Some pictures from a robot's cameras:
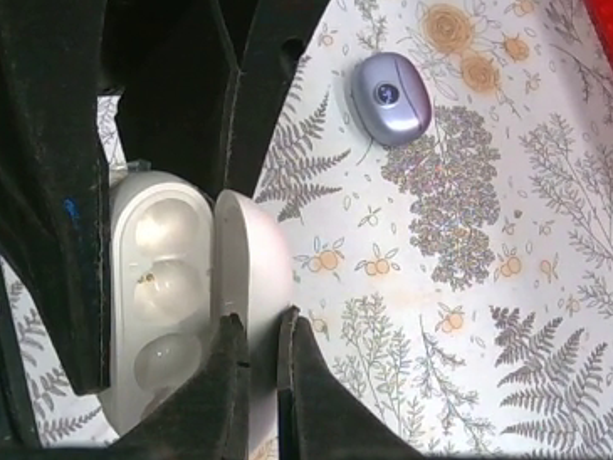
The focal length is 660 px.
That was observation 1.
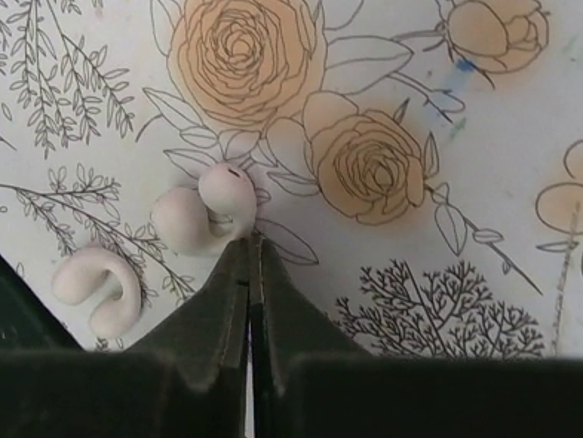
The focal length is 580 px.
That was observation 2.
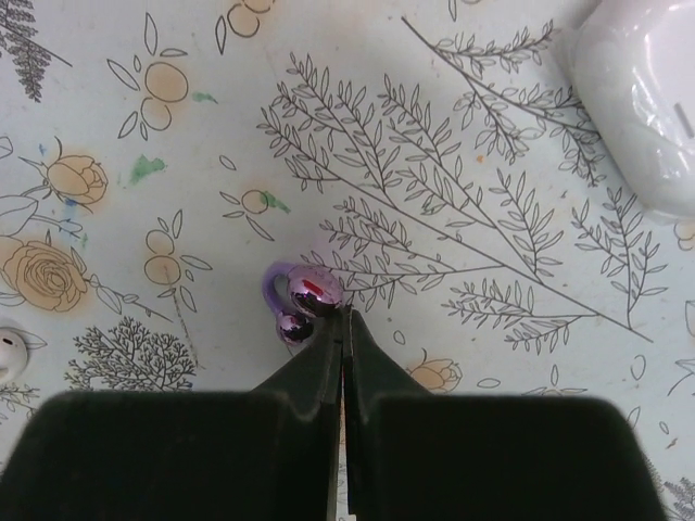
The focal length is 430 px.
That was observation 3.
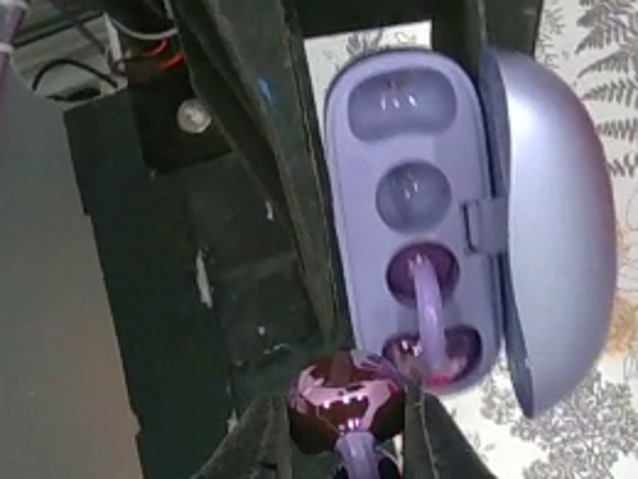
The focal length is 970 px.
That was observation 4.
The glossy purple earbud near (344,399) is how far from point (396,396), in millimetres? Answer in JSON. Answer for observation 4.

{"answer_mm": 7}

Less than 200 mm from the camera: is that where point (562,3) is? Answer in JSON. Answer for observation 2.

{"answer": true}

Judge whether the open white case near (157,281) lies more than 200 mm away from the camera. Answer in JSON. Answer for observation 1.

{"answer": false}

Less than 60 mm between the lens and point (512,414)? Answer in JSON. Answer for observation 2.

{"answer": true}

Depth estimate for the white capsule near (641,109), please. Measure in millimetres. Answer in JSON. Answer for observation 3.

{"answer_mm": 105}

